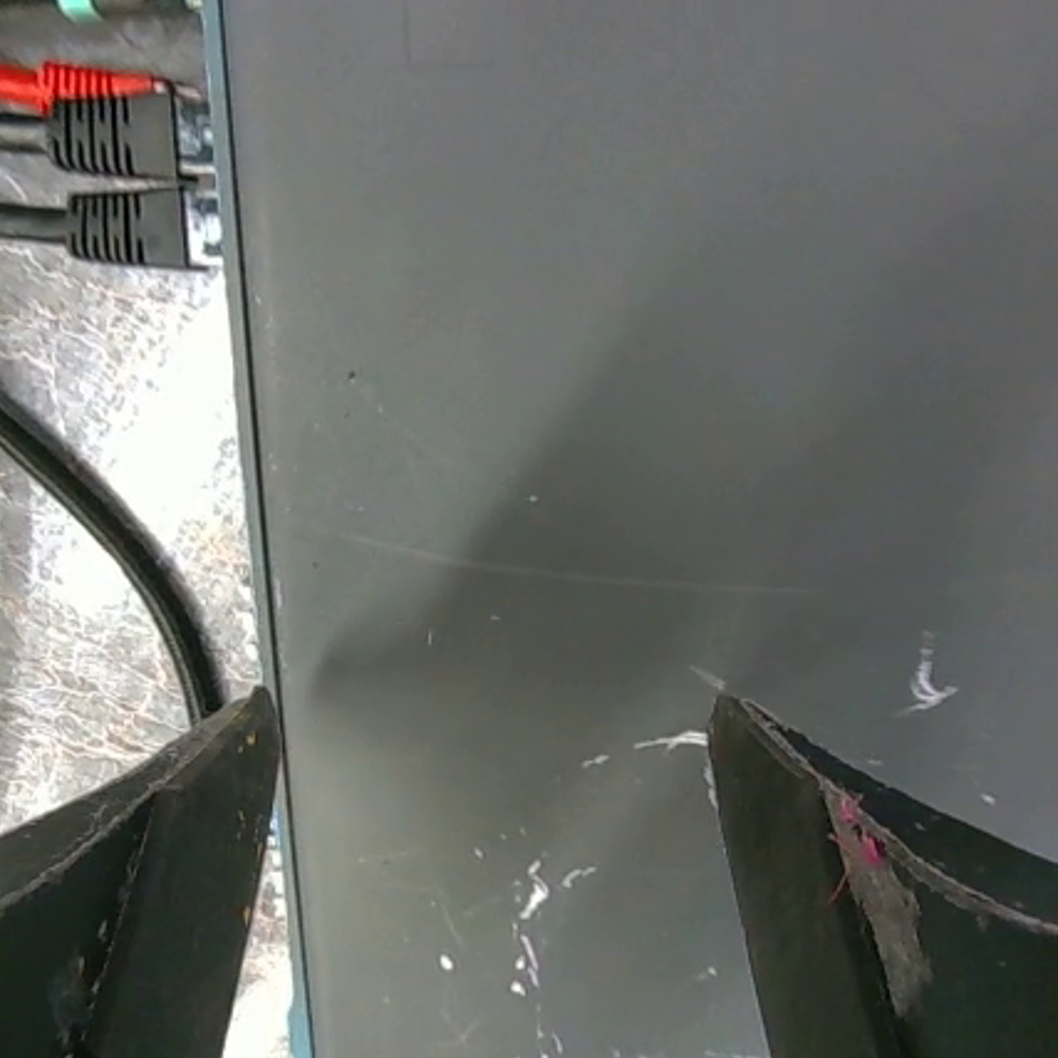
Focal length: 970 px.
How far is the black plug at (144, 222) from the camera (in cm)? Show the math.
True size ≈ 1.3 cm
Edges: (144, 192), (144, 266)
Size in pixels = 266 − 192 = 74 px
Depth = focal length × true size / size in pixels = 970 × 1.3 / 74 = 17.0 cm
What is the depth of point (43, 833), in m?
0.093
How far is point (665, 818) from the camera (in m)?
0.178
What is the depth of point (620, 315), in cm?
14.7
